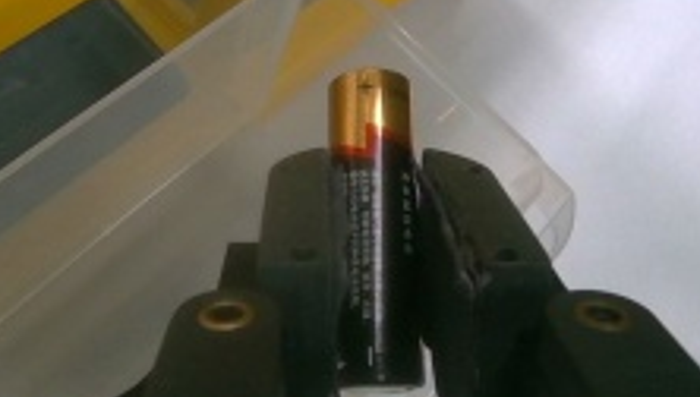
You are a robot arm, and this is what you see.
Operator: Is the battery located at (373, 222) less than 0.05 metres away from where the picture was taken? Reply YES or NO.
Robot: NO.
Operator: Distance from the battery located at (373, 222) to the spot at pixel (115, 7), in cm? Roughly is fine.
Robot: About 17 centimetres.
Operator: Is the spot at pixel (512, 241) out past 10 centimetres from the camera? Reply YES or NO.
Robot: NO.
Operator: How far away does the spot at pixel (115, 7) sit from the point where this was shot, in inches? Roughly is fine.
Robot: About 9 inches.
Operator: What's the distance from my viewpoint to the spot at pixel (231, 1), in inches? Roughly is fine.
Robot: About 7 inches.
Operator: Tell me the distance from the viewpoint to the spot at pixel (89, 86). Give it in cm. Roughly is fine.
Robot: About 21 centimetres.
